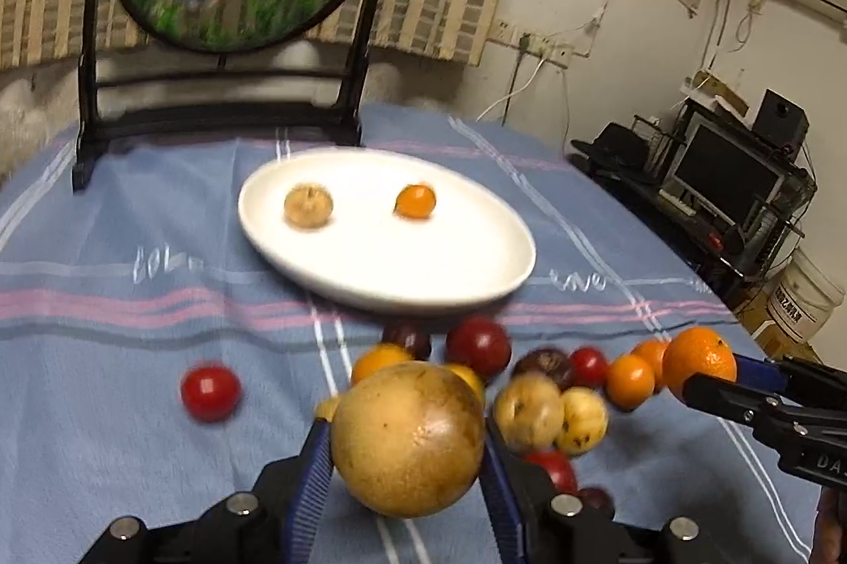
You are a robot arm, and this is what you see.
In standard image coordinates, where y grows downward, which of the small tan fruit located at (308, 206) or the round brown-yellow fruit located at (407, 441) has the smaller y value?
Answer:
the small tan fruit
In pixel coordinates with the origin at the top-left and y increasing downward, which has the smaller y value: the round brown-yellow fruit located at (407, 441) or the small tan fruit located at (308, 206)?
Answer:
the small tan fruit
